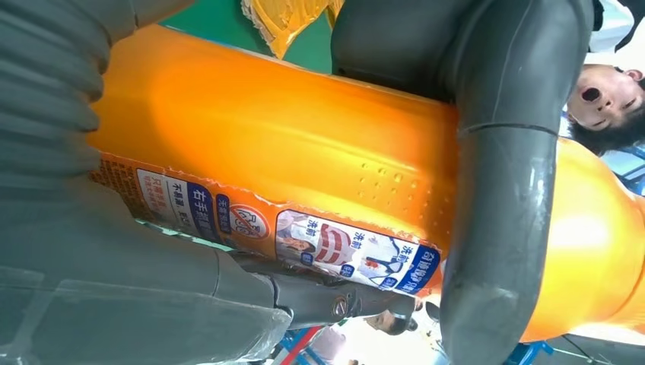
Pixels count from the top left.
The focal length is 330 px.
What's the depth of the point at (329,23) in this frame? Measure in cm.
50.1 centimetres
